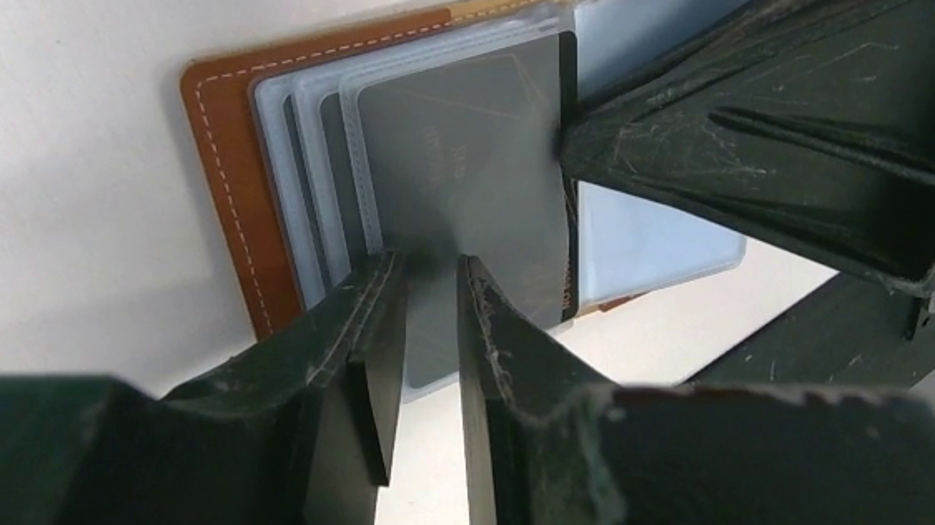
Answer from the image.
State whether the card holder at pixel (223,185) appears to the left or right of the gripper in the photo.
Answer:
Left
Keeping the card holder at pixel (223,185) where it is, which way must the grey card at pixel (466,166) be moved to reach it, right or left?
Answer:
Left
